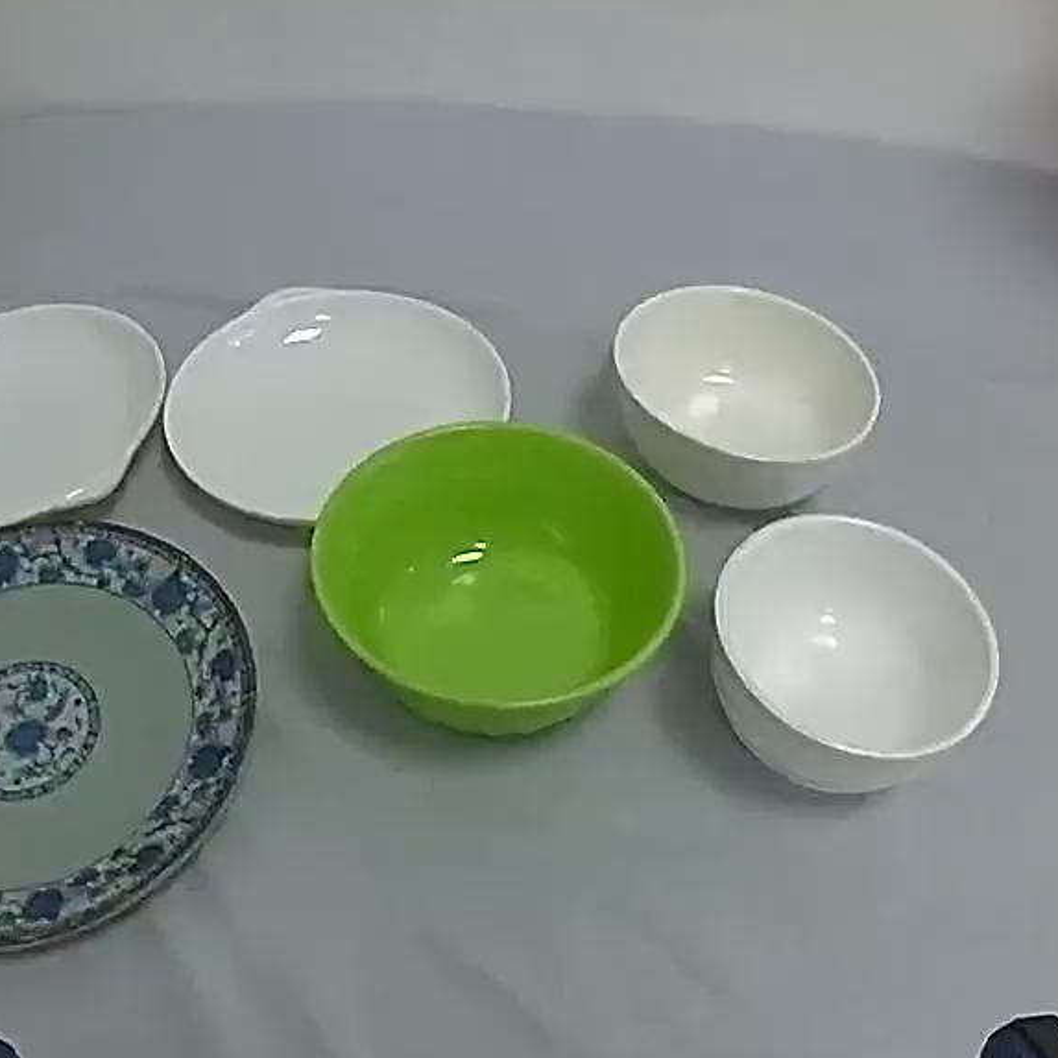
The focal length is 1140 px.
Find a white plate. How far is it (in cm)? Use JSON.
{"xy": [15, 414], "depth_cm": 48.9}
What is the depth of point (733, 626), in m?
0.41
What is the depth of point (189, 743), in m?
0.40
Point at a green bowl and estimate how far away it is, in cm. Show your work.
Position in the image: (497, 573)
Opposite edges: (382, 451), (614, 683)
Apparent size = √((614 - 382)² + (683 - 451)²) = 328 px
Real size ≈ 12.1 cm
Distance = focal length × real size / apparent size = 1140 × 12.1 / 328 = 42.1 cm
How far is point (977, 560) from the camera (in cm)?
45.8
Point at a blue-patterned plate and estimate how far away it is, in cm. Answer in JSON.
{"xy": [26, 730], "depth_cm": 39.9}
